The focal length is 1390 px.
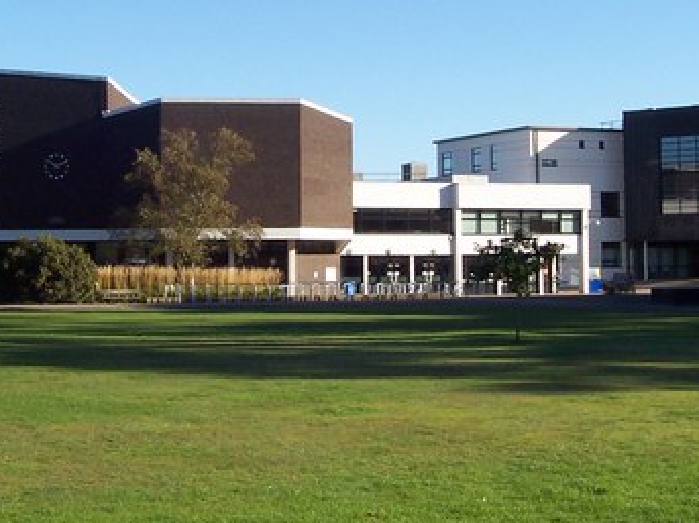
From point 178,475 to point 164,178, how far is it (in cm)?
6154

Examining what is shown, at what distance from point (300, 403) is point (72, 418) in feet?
10.6

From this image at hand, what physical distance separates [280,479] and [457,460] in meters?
1.95

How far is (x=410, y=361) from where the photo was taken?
2689 centimetres

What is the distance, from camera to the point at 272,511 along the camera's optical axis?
10.7 metres

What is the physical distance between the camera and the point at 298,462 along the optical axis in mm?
13268

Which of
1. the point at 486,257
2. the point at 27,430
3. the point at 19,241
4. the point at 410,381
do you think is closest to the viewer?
the point at 27,430

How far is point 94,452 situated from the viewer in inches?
549

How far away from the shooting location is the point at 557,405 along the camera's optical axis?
18.4 meters

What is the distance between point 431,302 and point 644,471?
5603 centimetres

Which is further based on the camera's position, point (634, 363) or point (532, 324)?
point (532, 324)

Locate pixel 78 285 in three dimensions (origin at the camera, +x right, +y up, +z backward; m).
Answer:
(-13.31, -1.21, -68.12)

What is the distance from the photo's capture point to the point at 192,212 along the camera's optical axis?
72786 millimetres

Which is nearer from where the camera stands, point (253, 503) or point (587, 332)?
point (253, 503)

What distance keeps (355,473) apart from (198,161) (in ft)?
205

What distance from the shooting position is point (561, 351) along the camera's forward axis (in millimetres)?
29728

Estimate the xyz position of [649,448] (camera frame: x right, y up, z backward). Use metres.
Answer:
(2.96, -1.85, -14.12)

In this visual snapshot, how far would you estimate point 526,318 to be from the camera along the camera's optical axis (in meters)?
46.8

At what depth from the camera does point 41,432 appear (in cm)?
1562

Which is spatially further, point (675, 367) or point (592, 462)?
point (675, 367)

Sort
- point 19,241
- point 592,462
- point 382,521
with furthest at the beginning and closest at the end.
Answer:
point 19,241, point 592,462, point 382,521

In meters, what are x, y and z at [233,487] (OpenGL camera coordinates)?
(-0.98, -1.90, -11.83)

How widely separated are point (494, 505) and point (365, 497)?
106 centimetres
